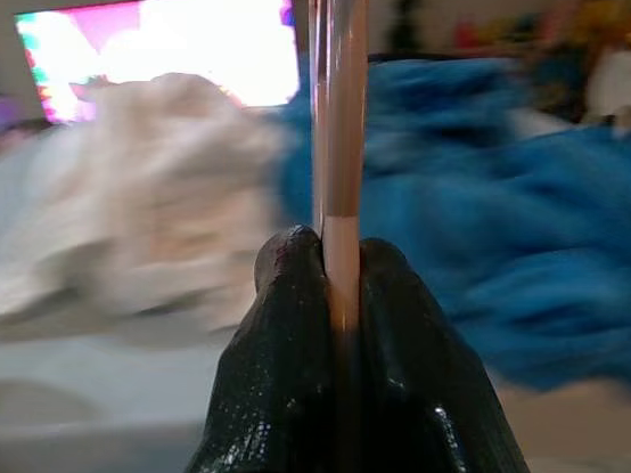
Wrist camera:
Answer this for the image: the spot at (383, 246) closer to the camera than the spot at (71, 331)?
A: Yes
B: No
A: Yes
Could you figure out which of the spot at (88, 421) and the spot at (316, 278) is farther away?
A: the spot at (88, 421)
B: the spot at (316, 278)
A: the spot at (88, 421)
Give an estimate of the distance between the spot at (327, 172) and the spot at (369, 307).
0.025 m
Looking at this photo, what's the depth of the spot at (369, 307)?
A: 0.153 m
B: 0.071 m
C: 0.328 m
B: 0.071 m
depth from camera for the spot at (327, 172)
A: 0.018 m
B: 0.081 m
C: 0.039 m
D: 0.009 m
B: 0.081 m
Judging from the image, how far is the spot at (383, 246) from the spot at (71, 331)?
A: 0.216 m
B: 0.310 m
A: 0.216 m
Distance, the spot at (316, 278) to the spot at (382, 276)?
0.011 m
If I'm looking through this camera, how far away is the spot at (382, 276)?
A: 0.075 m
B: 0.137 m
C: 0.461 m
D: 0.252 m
A: 0.075 m
